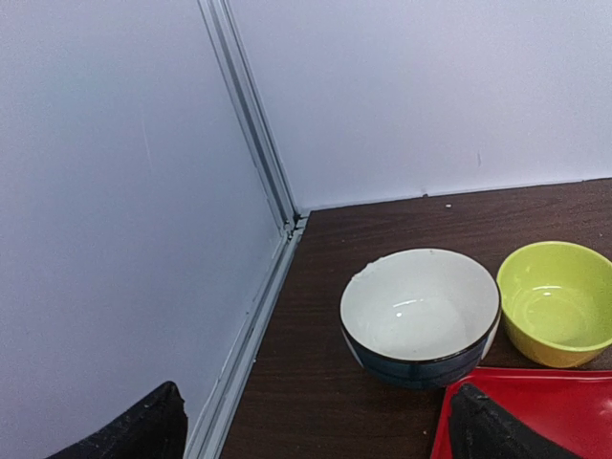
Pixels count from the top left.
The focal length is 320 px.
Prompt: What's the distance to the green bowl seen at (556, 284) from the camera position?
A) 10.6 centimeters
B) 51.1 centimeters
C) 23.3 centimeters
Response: C

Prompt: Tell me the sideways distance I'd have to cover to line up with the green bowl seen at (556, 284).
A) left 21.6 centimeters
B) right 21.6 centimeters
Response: B

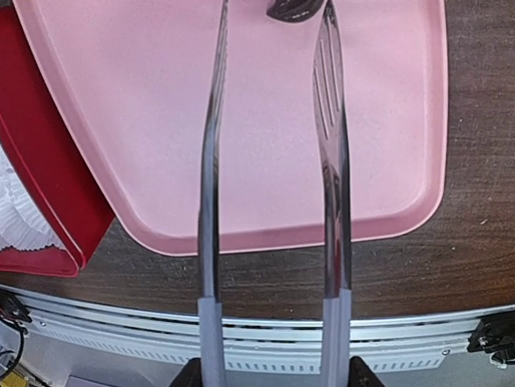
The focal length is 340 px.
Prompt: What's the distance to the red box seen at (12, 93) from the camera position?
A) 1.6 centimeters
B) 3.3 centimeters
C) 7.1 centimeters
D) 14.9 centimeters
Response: D

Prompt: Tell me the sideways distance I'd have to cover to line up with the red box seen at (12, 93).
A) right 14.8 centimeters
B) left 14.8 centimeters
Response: B

